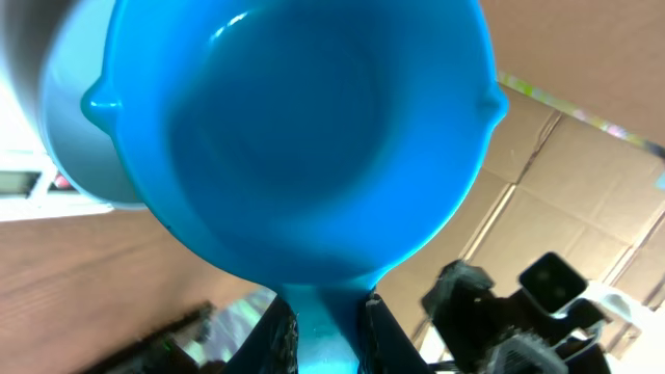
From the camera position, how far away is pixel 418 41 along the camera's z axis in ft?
0.322

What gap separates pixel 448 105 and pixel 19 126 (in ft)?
0.854

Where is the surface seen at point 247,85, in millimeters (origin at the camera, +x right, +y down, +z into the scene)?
(-29, -34, 113)

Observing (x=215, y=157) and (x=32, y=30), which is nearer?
(x=215, y=157)

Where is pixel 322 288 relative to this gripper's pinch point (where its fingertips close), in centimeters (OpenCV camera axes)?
(-0.2, -0.9, -1.3)

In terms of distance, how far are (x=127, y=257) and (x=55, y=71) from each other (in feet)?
0.861

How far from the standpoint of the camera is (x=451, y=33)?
0.291 feet

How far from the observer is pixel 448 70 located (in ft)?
0.313

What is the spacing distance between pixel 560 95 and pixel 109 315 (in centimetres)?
94.6

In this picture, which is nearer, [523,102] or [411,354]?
[411,354]

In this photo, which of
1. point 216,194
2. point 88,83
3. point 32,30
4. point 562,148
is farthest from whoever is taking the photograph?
point 562,148

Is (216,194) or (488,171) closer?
(216,194)

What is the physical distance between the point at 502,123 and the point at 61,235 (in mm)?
924

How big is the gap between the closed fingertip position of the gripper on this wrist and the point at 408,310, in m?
0.939

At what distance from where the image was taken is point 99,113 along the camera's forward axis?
7.6 centimetres

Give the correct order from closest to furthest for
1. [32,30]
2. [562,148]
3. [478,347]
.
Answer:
[32,30], [478,347], [562,148]

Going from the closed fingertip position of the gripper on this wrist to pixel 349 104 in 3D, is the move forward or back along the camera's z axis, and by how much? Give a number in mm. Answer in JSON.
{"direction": "forward", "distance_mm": 22}

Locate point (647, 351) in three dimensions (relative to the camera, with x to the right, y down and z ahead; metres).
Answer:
(0.736, 0.384, 0.786)

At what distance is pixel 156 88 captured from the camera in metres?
0.095

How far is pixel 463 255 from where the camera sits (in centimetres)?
91.3

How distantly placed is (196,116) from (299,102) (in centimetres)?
3.4

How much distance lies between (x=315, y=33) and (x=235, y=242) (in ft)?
0.236

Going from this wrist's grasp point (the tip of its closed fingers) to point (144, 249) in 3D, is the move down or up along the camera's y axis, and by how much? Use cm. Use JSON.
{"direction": "down", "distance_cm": 4.4}

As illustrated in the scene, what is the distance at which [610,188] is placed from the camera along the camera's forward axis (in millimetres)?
816

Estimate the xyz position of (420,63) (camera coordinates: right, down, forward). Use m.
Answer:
(0.026, -0.037, 0.102)

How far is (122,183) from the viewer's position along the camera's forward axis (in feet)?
0.749

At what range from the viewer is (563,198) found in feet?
2.775
